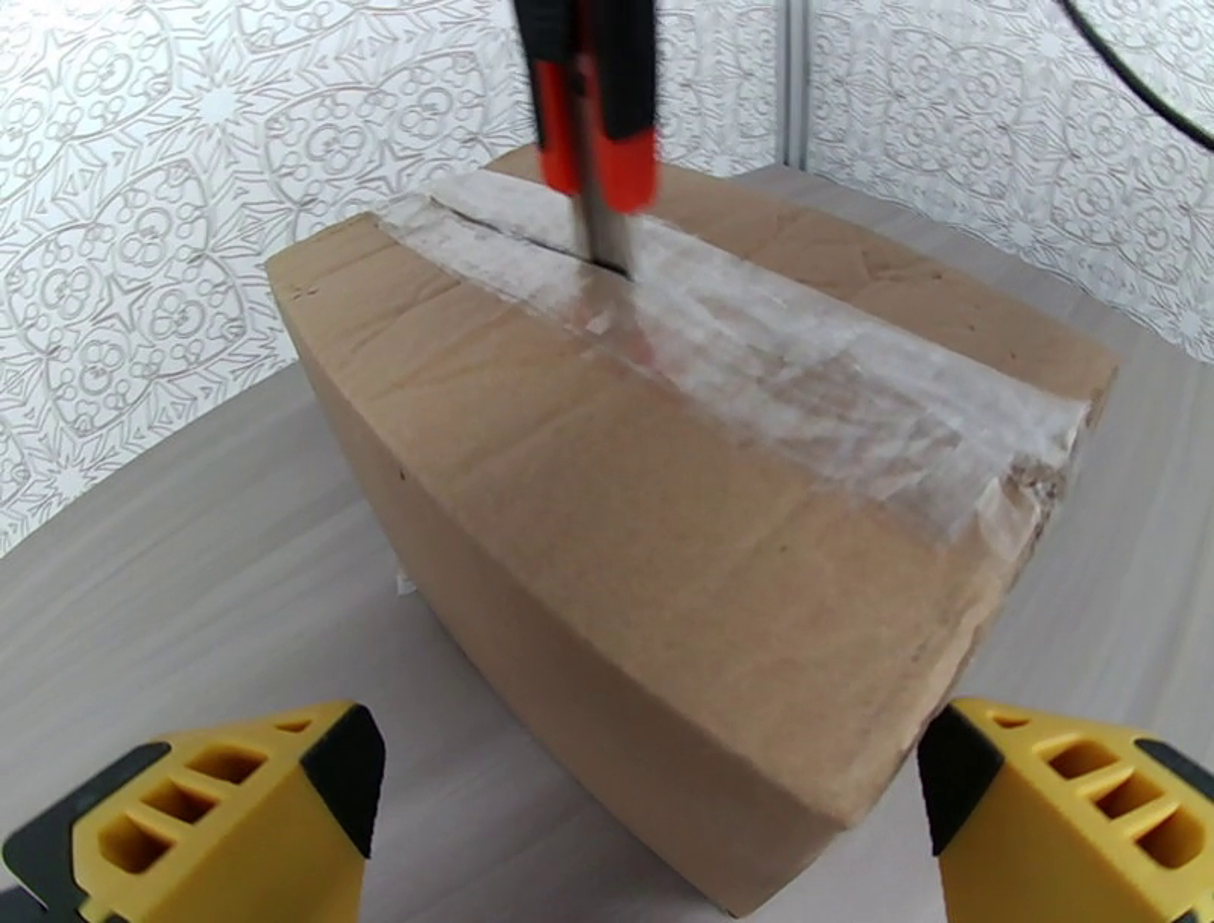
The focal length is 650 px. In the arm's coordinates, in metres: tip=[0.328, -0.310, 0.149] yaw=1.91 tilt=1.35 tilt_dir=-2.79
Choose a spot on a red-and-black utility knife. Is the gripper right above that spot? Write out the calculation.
Red-and-black utility knife: at (592, 49)
Going straight down, the gripper lands at: (661, 887)
Gap right in the picture ≈ -0.007 m
Gap up in the picture ≈ 0.095 m
Picture right, in the arm's axes = (cos(yaw), sin(yaw)) = (cos(1.91), sin(1.91)) = (-0.333, 0.943)
Picture up, in the arm's axes = (-sin(yaw), cos(yaw)) = (-0.943, -0.333)
Move = gap right × picture right + gap up × picture up = -0.007 × (-0.333, 0.943) + 0.095 × (-0.943, -0.333) = (-0.087, -0.038) m
Goal = tip + move = (0.328, -0.310) + (-0.087, -0.038) = (0.241, -0.348) m
Length of the move = √((-0.087)² + (-0.038)²) = 0.095 m
Lined up (within 0.02 m)? 0.095 ≥ 0.02, so no
